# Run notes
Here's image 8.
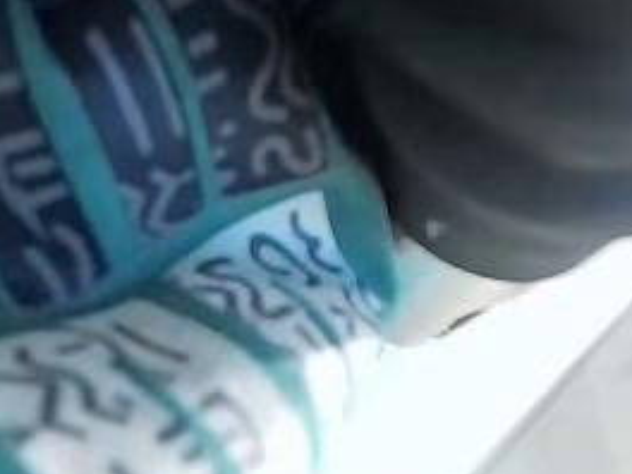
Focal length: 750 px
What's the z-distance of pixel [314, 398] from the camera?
8.4 cm
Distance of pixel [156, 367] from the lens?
7.3 cm
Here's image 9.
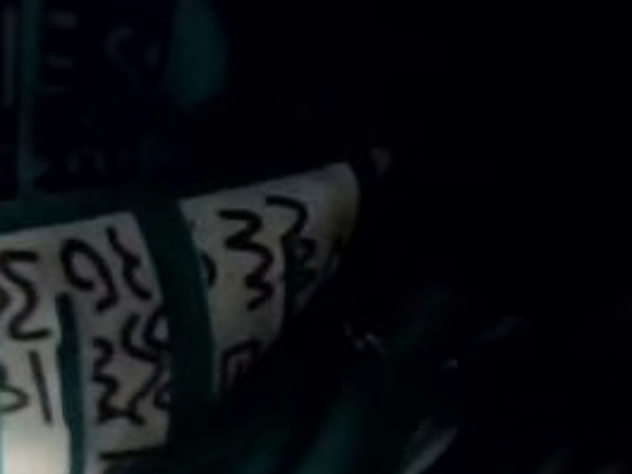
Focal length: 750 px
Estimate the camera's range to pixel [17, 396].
6.8 cm
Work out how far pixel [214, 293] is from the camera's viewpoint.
7.1 cm
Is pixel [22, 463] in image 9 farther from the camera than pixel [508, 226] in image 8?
no
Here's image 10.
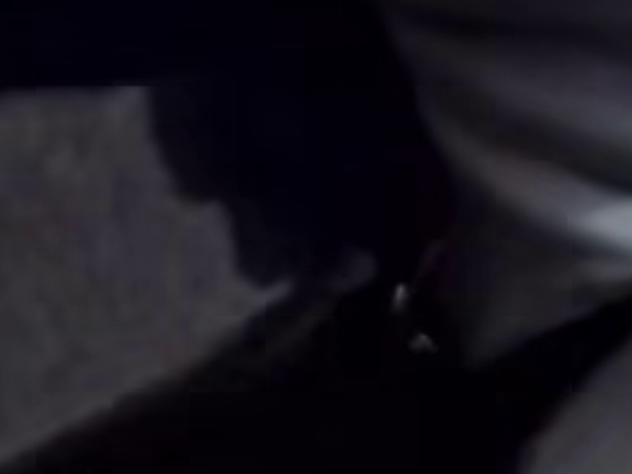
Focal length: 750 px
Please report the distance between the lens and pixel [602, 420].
8.0 cm
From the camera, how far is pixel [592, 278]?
9.3 cm
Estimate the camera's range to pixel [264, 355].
10.6 cm
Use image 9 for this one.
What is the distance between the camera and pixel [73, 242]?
6.7 cm
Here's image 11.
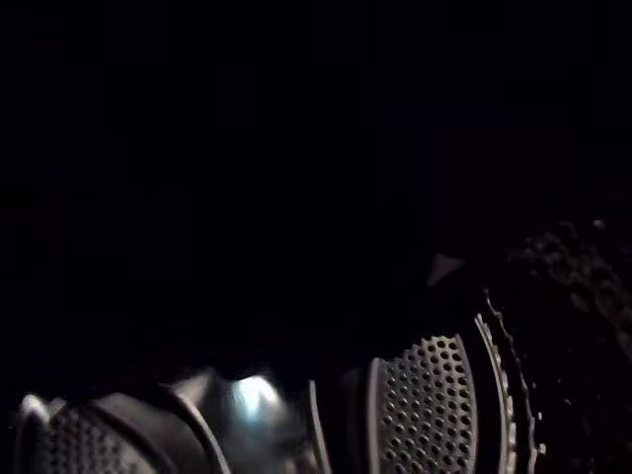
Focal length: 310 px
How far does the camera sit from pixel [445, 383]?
38.3 cm
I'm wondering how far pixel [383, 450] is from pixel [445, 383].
10.9 cm
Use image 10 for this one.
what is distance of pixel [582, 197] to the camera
9.0 cm
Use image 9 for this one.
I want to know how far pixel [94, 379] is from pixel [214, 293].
1.4 cm
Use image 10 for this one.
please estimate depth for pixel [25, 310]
10.0 cm
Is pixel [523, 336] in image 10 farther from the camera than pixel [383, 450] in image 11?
no
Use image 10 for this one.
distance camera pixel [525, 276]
10.0 cm
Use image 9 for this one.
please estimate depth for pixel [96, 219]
6.6 cm
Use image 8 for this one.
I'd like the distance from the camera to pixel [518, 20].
6.4 cm
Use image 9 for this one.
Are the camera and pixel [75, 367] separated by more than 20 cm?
no
